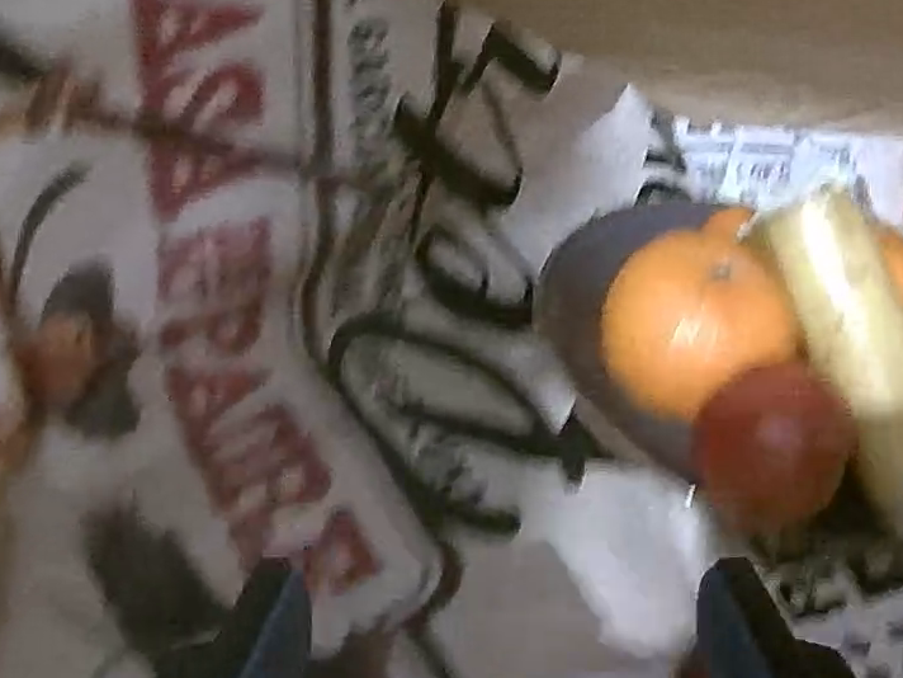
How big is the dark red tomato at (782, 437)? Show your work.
True size ≈ 4.4 cm
Endpoints: (711, 501), (834, 392)
Size in the image = √((834 − 711)² + (501 − 392)²) = 164 px
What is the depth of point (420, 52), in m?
0.233
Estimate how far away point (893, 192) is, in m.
0.424
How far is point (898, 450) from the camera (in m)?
0.205
